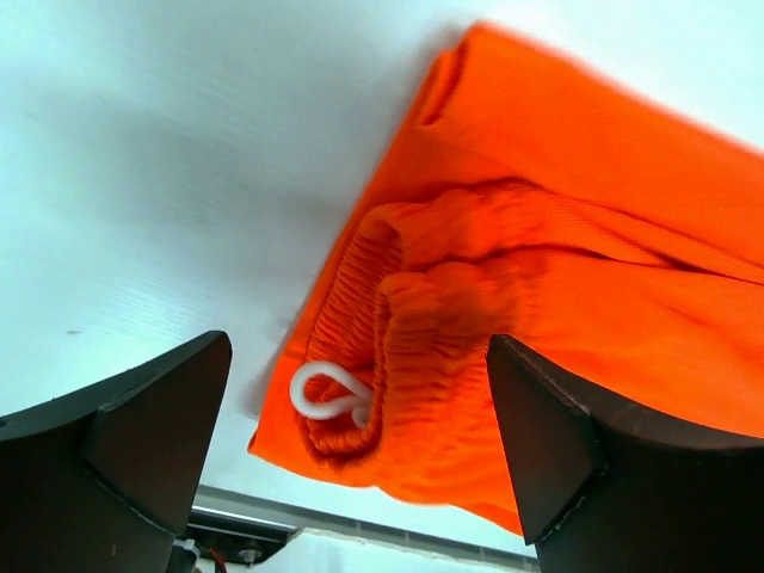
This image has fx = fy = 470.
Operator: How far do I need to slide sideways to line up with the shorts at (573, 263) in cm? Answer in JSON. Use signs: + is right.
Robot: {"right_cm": 8.1}
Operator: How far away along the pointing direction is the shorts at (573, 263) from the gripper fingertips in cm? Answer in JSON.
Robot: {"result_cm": 3.9}
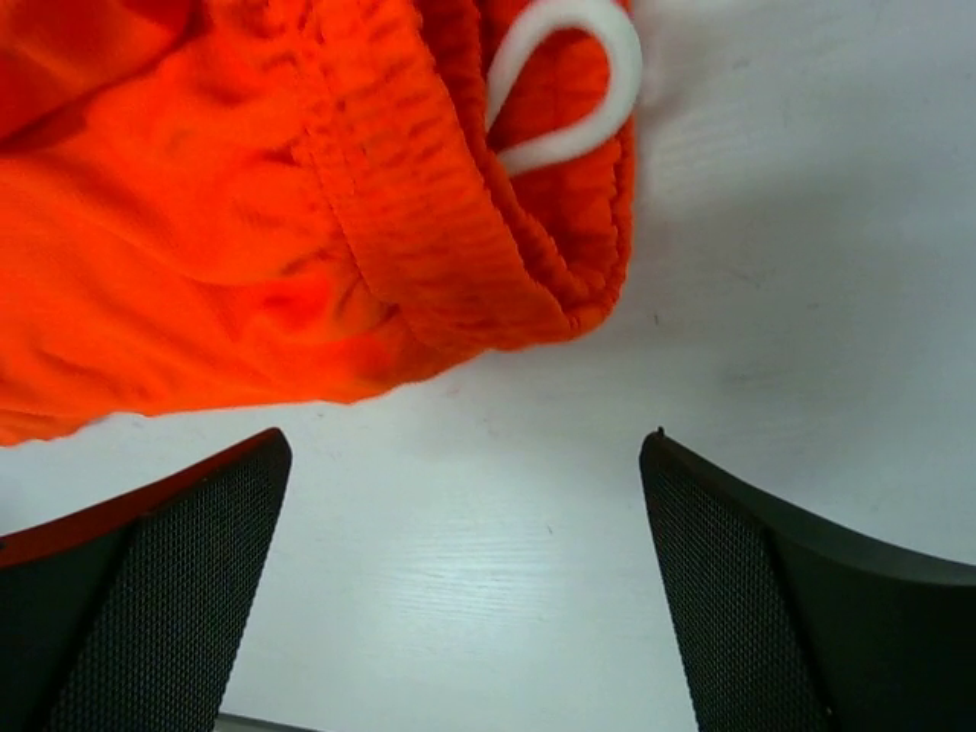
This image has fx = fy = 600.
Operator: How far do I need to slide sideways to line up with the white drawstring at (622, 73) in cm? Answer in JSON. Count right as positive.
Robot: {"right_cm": 3.4}
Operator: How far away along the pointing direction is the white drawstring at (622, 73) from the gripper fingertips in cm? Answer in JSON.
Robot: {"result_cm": 4.7}
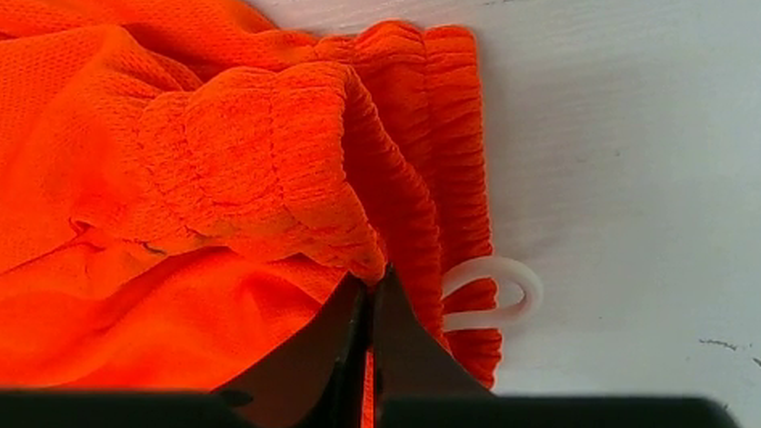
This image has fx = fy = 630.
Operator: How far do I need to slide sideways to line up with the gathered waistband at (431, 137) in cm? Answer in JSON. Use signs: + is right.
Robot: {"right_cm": 1.5}
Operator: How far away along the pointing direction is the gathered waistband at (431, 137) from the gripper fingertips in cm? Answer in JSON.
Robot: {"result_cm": 5.2}
